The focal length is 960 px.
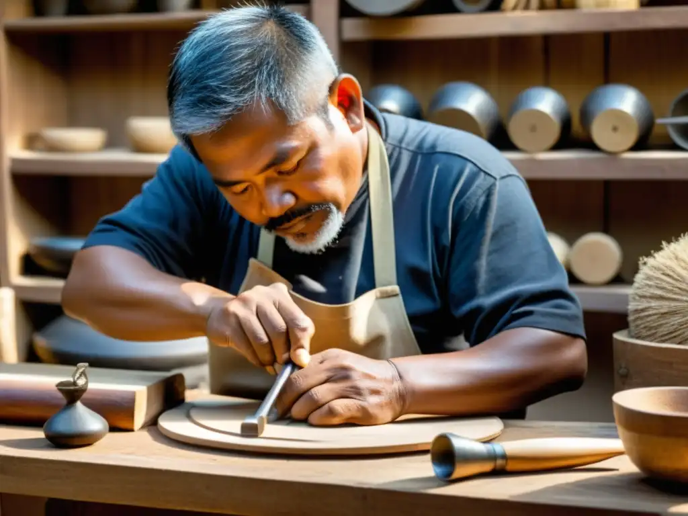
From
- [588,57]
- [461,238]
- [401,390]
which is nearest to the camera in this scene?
[401,390]

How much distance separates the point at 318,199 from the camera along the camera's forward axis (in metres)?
1.75

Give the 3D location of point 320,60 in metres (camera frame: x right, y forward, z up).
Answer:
(-0.04, 1.76, 0.36)

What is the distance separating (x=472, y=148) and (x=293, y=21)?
0.50 meters

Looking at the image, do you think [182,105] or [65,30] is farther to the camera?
[65,30]

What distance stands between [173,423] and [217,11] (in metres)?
2.25

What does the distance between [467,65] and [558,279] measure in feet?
6.32

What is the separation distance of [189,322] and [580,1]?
1915 mm

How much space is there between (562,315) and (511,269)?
0.13m

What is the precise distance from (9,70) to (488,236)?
99.8 inches

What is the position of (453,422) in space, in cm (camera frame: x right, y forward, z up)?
(18, 161, -28)

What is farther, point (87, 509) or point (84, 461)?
point (87, 509)

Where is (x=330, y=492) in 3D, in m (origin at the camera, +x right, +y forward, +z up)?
(-0.02, 1.30, -0.32)

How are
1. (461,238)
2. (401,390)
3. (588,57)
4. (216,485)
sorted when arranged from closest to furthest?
(216,485), (401,390), (461,238), (588,57)

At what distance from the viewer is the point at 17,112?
3.79 meters

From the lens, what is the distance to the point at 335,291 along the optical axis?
1.97m

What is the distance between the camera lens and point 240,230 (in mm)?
2094

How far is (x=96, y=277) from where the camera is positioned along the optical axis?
6.56 ft

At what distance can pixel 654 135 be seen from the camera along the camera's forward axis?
3.37 m

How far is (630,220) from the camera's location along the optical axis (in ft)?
11.6

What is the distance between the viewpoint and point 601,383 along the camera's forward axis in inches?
140

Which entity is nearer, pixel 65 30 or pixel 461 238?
pixel 461 238

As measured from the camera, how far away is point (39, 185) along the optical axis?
3936mm
